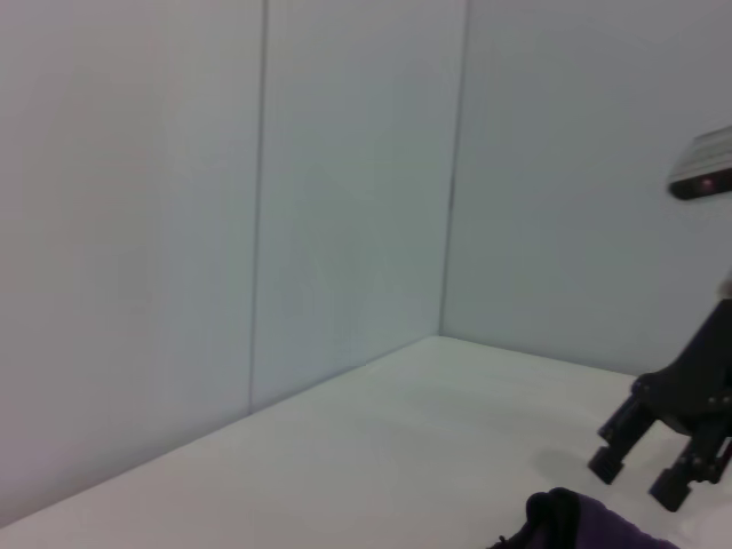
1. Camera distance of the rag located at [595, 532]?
Approximately 42.8 centimeters.
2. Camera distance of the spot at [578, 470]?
Approximately 58.9 centimeters.
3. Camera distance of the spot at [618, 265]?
Approximately 84.9 centimeters.
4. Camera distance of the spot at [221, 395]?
Approximately 62.5 centimeters.
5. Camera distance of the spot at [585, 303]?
Approximately 87.8 centimeters.
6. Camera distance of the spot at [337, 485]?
Approximately 53.5 centimeters.
